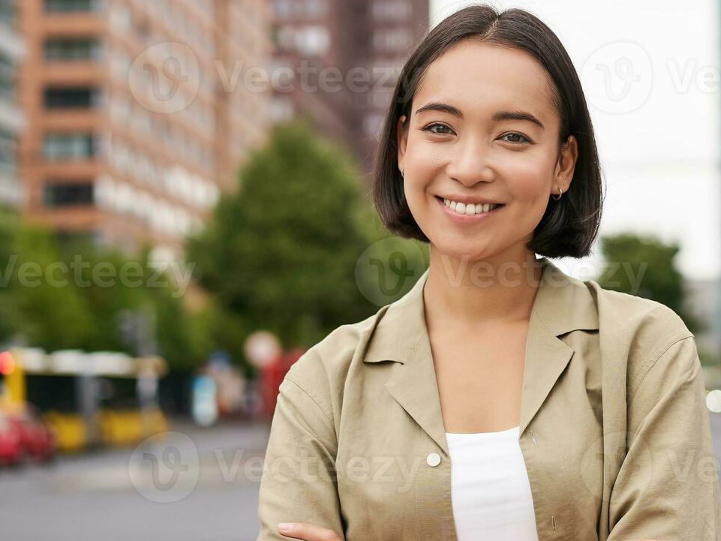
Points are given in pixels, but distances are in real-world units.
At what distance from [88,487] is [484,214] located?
26.8 meters

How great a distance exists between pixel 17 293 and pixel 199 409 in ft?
79.6

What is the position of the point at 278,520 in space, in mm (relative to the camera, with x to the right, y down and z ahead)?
(-120, 373, 2647)

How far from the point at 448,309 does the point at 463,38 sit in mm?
431

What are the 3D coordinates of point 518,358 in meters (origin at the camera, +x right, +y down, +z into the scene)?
(0.24, 0.14, 2.69)

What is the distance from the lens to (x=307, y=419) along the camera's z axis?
2.73 meters

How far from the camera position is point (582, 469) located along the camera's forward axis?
8.42 ft

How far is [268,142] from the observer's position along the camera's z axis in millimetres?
42405

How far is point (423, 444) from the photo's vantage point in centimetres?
262

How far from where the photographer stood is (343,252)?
134ft

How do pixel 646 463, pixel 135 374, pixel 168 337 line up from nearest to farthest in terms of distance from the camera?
pixel 646 463 < pixel 135 374 < pixel 168 337

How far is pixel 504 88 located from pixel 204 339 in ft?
259

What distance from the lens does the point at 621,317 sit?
266 centimetres

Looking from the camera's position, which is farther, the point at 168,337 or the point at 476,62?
the point at 168,337

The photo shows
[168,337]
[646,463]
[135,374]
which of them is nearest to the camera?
[646,463]

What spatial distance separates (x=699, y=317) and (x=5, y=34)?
5221cm

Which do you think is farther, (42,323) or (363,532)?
(42,323)

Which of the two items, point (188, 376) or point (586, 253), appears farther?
point (188, 376)

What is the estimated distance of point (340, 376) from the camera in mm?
2753

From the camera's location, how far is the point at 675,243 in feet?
44.0

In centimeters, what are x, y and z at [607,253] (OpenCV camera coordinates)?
(191, -13, 1343)

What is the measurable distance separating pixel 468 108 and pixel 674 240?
11143 mm

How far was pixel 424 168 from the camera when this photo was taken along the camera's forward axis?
2.67 m
